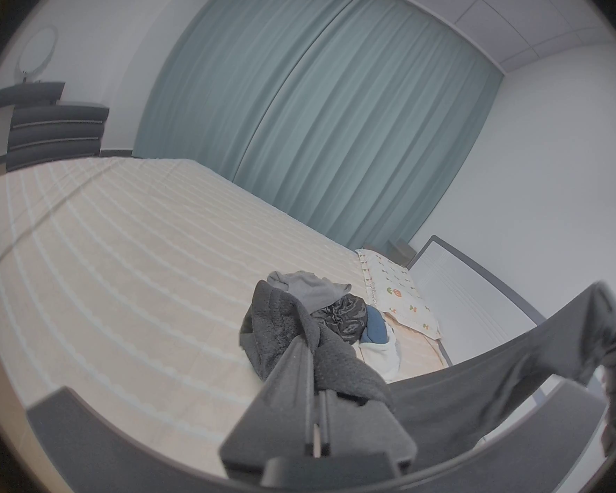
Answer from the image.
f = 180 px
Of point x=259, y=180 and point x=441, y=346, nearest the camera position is point x=441, y=346.
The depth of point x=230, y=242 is 0.64 m.
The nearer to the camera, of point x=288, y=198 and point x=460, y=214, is point x=460, y=214.
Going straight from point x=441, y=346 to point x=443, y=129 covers 1.68 m.
